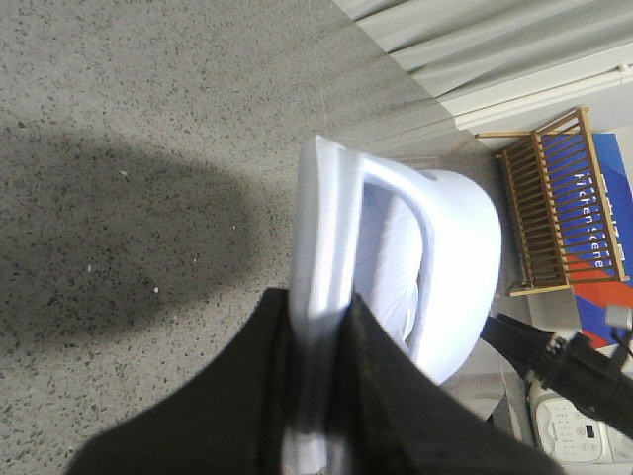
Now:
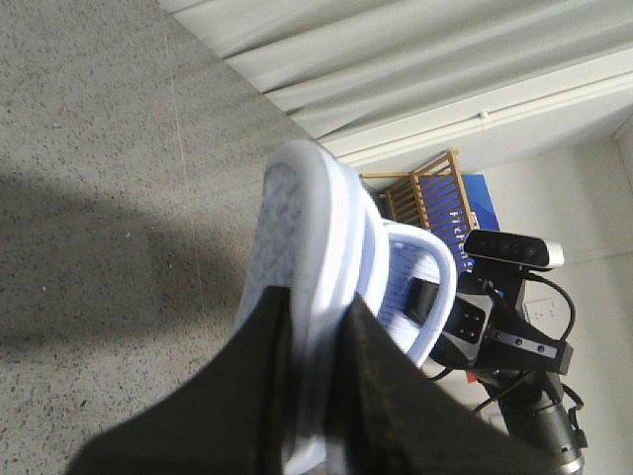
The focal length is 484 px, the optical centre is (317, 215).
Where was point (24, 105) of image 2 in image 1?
[214, 73]
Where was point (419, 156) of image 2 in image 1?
[544, 114]
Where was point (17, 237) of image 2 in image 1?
[215, 184]
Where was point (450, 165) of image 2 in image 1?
[579, 123]
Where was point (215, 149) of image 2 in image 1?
[349, 110]
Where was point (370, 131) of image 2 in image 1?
[493, 88]
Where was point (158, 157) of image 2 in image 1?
[307, 118]
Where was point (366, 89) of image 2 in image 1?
[494, 44]
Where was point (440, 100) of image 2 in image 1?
[575, 53]
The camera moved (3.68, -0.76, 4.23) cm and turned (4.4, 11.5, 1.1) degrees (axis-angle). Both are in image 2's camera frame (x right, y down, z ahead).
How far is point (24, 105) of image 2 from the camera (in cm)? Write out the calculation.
Match in image 1: (214, 73)
Lens distortion: small
Without the rotation = (214, 73) rotated by (-4.4, -11.5, -1.1) degrees = (107, 108)
Shift in x = 107 - 24 = 83 px
Pixels from centre = 107 - 317 = -210 px
Depth = (focal length * move right - pixels from centre * move ahead) / shift = (484 * 3.68 - (-210) * 4.23) / 83 = (1781.12 - (-888.3)) / 83 = 2669.42 / 83 = 32.2 cm
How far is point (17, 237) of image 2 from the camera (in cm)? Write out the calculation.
Match in image 1: (215, 184)
Lens distortion: small
Without the rotation = (215, 184) rotated by (-4.4, -11.5, -1.1) degrees = (108, 224)
Shift in x = 108 - 17 = 91 px
Pixels from centre = 108 - 317 = -209 px
Depth = (focal length * move right - pixels from centre * move ahead) / shift = (484 * 3.68 - (-209) * 4.23) / 91 = (1781.12 - (-884.07)) / 91 = 2665.19 / 91 = 29.3 cm
